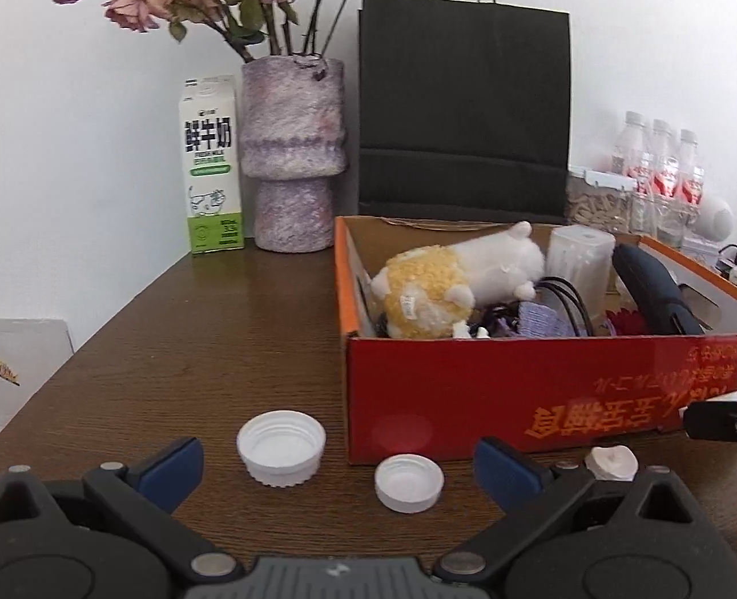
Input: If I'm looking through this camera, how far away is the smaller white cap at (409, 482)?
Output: 17.5 centimetres
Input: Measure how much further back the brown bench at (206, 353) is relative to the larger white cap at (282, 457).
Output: 11.3 centimetres
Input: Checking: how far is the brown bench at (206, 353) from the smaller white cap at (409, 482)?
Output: 18.5 centimetres
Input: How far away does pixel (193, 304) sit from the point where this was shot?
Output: 37.8 centimetres
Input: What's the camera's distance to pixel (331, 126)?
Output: 47.0 centimetres
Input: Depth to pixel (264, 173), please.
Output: 46.9 centimetres
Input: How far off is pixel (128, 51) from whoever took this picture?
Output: 50.7 centimetres
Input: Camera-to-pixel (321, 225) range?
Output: 52.1 centimetres
